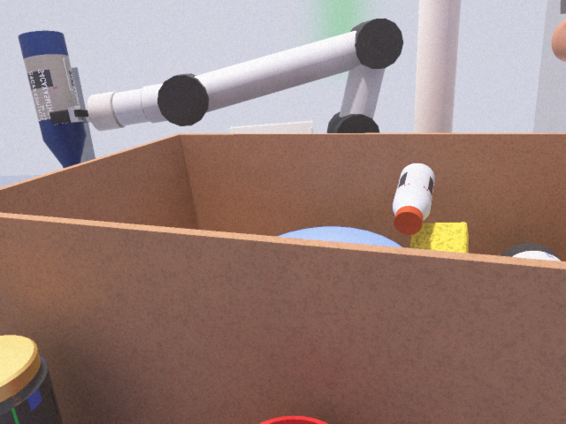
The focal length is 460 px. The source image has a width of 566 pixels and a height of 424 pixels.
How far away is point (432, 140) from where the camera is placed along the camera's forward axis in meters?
0.608

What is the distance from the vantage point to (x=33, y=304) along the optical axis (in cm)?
39.9

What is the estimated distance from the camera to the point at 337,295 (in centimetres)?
28.4

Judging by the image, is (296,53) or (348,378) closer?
(348,378)

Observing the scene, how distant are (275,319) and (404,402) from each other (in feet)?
0.316

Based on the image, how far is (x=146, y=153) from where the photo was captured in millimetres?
675

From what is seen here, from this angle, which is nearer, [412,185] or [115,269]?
[115,269]

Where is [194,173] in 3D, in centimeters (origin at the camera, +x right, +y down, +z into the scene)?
(-14.7, -6.4, 76.4)

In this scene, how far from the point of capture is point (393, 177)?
644 millimetres

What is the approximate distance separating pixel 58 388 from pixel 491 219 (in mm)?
541

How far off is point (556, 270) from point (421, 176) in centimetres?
32.4

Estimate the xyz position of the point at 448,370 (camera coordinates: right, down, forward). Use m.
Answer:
(0.098, 0.094, 0.272)

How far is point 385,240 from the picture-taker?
610 millimetres

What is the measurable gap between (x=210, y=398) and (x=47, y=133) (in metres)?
0.673

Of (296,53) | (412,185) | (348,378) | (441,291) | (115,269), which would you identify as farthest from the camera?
(296,53)

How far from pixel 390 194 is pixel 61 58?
632 millimetres

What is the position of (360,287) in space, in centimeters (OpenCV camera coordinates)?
(4.6, 4.5, 27.6)

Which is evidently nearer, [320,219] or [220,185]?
[320,219]

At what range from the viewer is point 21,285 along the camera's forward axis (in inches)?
15.60

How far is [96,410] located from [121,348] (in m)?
0.086

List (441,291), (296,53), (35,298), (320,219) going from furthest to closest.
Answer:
(296,53) → (320,219) → (35,298) → (441,291)

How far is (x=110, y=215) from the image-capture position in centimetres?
61.5

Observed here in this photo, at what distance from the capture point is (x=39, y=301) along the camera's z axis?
0.394m
